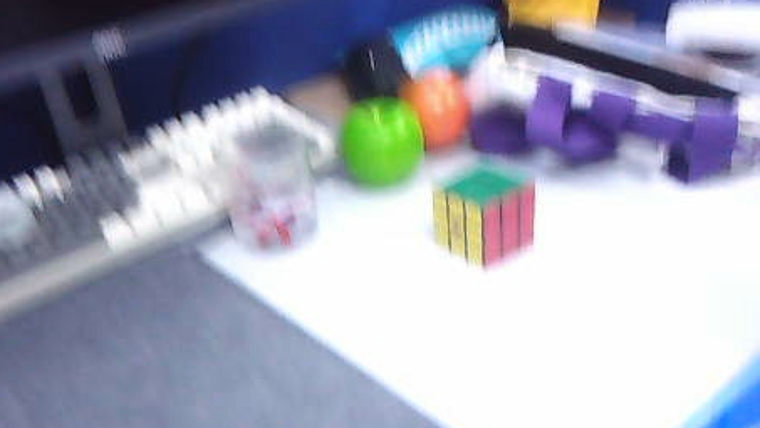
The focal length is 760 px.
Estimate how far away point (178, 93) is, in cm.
78.6
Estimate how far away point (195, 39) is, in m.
0.776
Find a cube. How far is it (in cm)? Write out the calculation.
Position in the image: (485, 208)
Endpoints: (433, 216), (534, 216)
Span in pixels = 534 − 433 = 101 px
Real span ≈ 7.8 cm
Distance from the camera = focal length × real span / span in pixels = 760 × 7.8 / 101 = 58.7 cm
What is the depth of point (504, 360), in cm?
49.7
